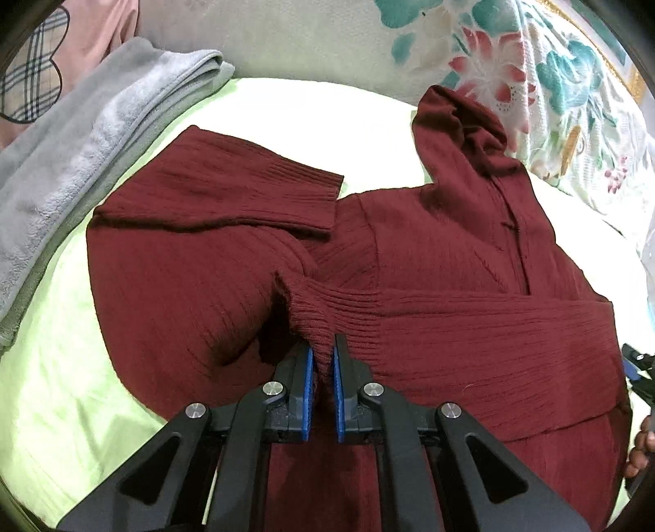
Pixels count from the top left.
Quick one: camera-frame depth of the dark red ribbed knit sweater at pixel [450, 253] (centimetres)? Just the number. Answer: 17.6
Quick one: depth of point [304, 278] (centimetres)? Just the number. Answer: 14.3
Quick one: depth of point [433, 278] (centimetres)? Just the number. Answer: 16.3
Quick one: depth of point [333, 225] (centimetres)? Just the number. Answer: 17.1
